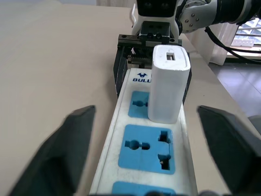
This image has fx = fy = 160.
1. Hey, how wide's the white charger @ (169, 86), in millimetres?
23 millimetres
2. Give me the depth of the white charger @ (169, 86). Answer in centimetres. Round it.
11 centimetres
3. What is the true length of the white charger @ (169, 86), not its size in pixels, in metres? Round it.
0.06 metres
